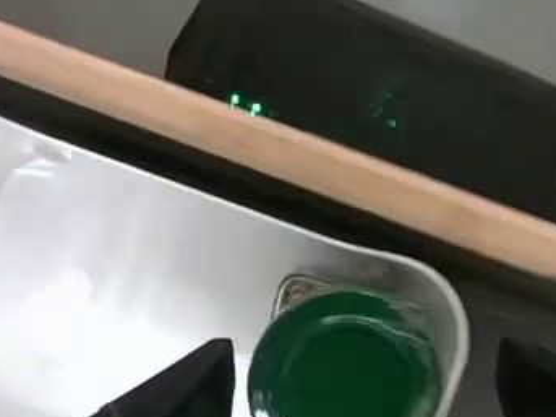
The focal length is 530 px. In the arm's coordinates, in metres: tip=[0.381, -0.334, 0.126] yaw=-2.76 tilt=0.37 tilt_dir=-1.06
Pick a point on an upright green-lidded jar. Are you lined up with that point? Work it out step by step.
Upright green-lidded jar: at (342, 386)
Where the gripper would land: (376, 357)
Error right in the picture ≈ -0.007 m
Error up in the picture ≈ -0.007 m
Picture right, in the arm's axes = (cos(yaw), sin(yaw)) = (cos(-2.76), sin(-2.76)) = (-0.928, -0.372)
Picture up, in the arm's axes = (-sin(yaw), cos(yaw)) = (0.372, -0.928)
Move = error right * picture right + error up * picture up = -0.007 * (-0.928, -0.372) + (-0.007) * (0.372, -0.928) = (0.004, 0.009) m
Goal = tip + move = (0.381, -0.334) + (0.004, 0.009) = (0.385, -0.325) m
Distance to move = sqrt(0.004^2 + 0.009^2) = 0.010 m
Lined up (within 0.02 m)? 0.010 < 0.02, so yes
